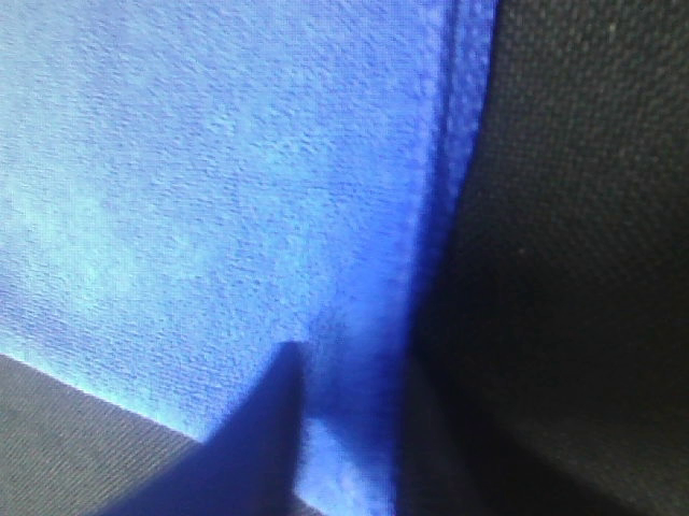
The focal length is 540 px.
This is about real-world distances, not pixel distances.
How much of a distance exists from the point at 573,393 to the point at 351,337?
45mm

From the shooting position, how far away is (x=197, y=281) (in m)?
0.14

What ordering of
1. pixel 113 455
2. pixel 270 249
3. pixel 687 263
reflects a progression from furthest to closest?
pixel 113 455 > pixel 270 249 > pixel 687 263

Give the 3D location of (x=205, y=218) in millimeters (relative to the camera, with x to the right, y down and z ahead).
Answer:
(-34, -5, 132)

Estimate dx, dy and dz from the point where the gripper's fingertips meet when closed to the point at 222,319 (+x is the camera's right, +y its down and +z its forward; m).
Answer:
(-0.031, -0.011, 0.017)

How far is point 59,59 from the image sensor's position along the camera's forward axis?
143mm

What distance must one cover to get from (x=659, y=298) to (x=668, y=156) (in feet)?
0.08

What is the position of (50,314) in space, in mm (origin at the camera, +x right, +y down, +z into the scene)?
(-95, 24, 176)

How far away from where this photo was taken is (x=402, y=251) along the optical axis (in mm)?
108

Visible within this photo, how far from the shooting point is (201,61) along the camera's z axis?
4.78 inches

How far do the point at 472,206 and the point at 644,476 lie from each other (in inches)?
2.43

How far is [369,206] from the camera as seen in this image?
10.9 centimetres

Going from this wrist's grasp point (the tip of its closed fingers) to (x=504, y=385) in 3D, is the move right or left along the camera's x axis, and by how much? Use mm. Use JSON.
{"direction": "right", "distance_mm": 33}

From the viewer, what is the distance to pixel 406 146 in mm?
103

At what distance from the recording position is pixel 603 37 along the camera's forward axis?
89mm

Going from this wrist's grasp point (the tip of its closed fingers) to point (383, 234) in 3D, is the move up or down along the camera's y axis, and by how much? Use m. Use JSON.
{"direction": "up", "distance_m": 0.032}

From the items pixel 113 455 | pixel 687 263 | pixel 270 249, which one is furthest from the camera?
pixel 113 455

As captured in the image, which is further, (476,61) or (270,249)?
(270,249)

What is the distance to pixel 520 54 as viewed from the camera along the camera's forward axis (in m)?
0.10

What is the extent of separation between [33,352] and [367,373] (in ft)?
0.43

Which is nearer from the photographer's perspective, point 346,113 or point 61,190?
point 346,113

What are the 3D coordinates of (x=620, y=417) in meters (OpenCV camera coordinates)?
(0.053, 0.034, 0.104)

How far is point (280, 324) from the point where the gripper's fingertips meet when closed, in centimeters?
2.0

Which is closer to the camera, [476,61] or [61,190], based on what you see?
[476,61]

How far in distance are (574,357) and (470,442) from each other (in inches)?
1.54

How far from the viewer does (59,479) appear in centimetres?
21.0

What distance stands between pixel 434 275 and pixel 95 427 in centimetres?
14.4
